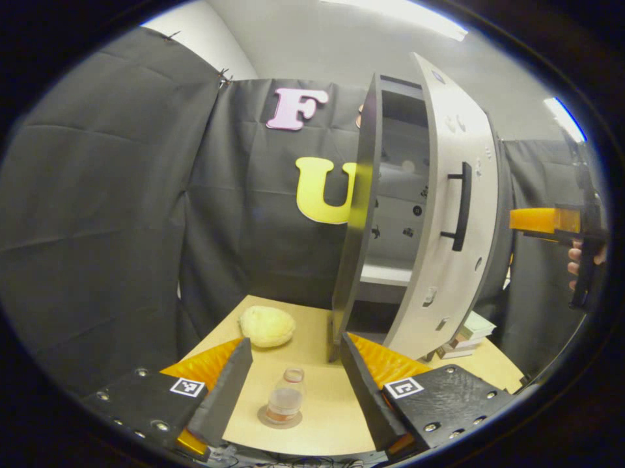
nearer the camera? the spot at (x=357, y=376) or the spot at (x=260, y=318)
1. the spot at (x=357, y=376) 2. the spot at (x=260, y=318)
1.
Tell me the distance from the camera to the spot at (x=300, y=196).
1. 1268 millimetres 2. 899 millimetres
2.
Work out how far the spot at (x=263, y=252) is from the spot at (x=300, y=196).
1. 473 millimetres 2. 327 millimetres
2.
